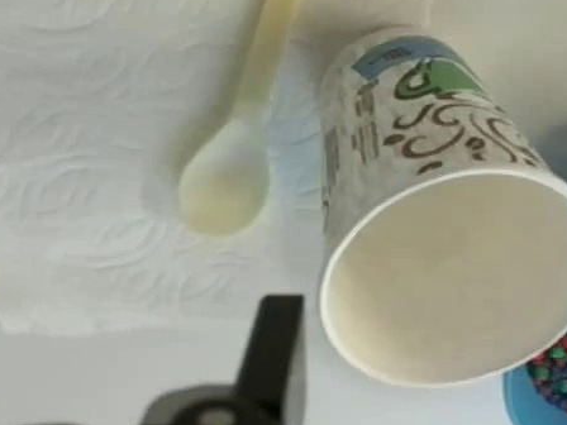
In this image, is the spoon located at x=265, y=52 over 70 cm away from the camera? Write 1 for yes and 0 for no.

0

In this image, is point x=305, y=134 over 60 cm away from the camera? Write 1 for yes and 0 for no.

0

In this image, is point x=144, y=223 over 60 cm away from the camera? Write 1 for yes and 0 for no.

0

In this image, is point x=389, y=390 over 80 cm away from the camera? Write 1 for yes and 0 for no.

0

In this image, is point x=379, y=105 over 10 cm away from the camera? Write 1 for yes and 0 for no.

1

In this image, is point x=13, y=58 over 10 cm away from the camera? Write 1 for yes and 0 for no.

1

